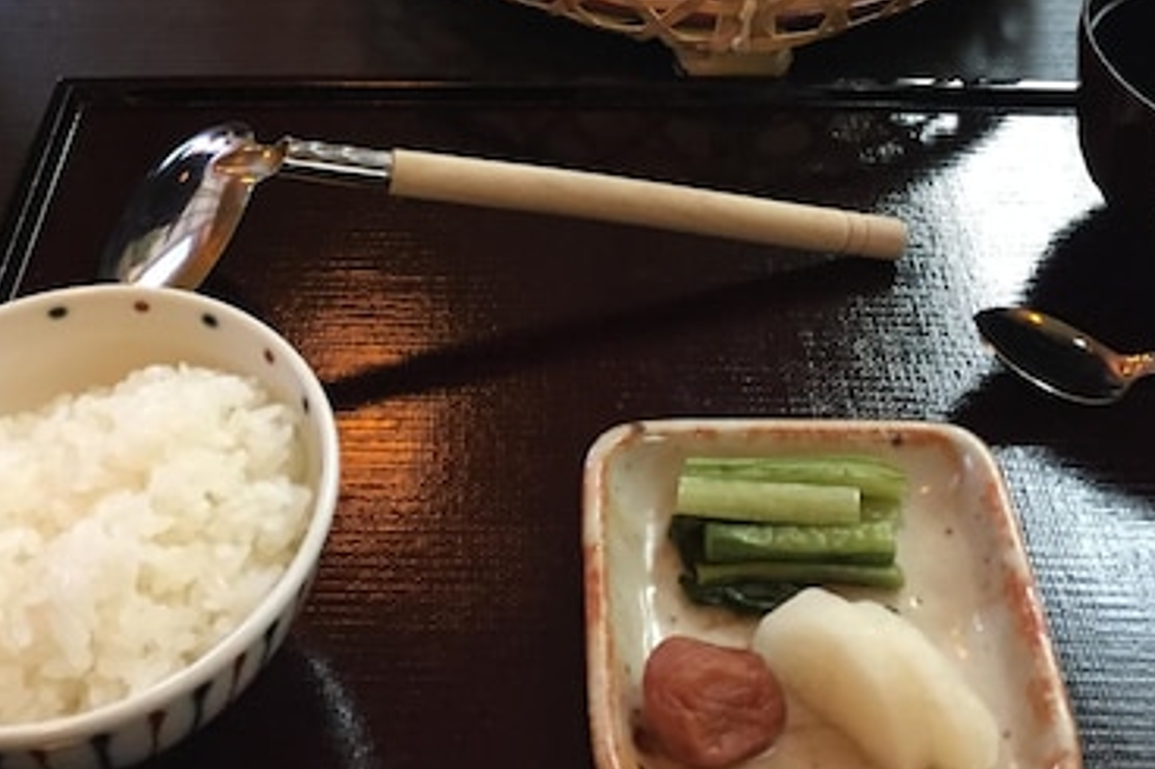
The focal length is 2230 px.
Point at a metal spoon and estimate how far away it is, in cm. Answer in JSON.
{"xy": [240, 161], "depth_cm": 60.7}
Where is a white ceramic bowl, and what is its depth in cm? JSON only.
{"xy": [26, 381], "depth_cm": 53.1}
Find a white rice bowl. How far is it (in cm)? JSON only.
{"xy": [61, 532], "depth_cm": 49.4}
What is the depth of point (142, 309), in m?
0.53
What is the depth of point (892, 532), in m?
0.53
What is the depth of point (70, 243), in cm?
60.8
